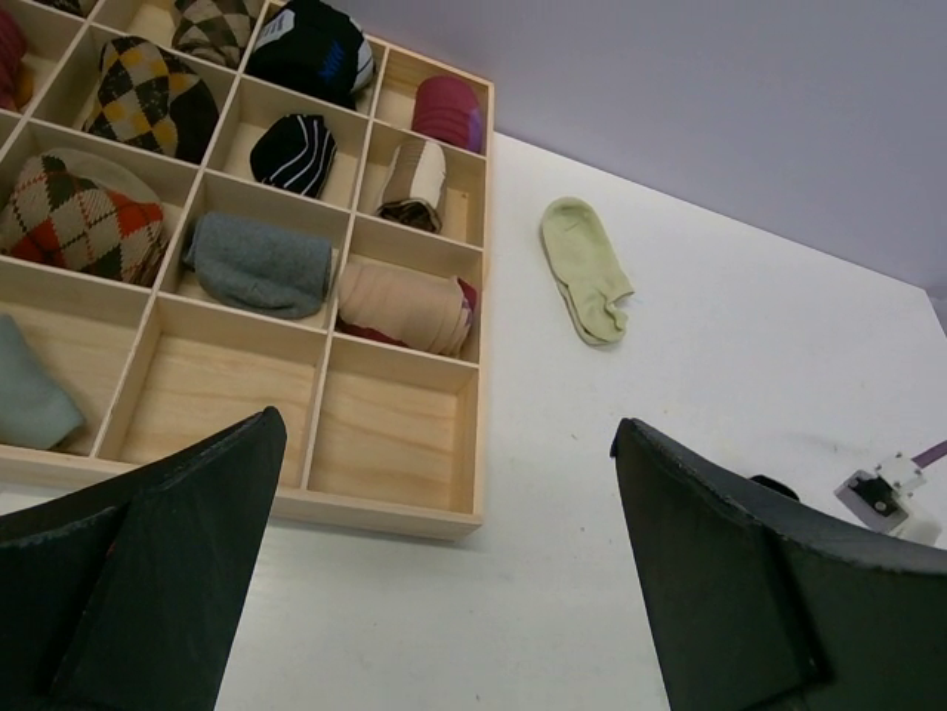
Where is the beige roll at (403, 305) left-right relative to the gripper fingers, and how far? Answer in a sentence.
I need to move sideways to line up with the beige roll at (403, 305), and the move is 4 centimeters left.

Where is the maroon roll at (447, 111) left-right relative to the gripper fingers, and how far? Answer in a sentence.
I need to move sideways to line up with the maroon roll at (447, 111), and the move is 2 centimeters left.

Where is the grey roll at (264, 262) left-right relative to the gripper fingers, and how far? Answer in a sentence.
I need to move sideways to line up with the grey roll at (264, 262), and the move is 14 centimeters left.

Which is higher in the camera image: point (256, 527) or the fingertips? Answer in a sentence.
The fingertips are higher in the camera image.

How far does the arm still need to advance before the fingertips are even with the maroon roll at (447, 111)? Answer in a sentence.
Only counting the approach direction, the maroon roll at (447, 111) is forward of the fingertip plane by 43 centimeters.

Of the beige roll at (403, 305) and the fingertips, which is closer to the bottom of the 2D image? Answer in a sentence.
The fingertips are nearer the bottom of the 2D image than the beige roll at (403, 305).

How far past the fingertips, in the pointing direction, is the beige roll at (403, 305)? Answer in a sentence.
Projected onto the approach axis, the distance from the fingertips to the beige roll at (403, 305) comes to 21 centimeters.

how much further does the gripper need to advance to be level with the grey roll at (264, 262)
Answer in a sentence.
To be level with the grey roll at (264, 262), the gripper must still advance 23 centimeters.

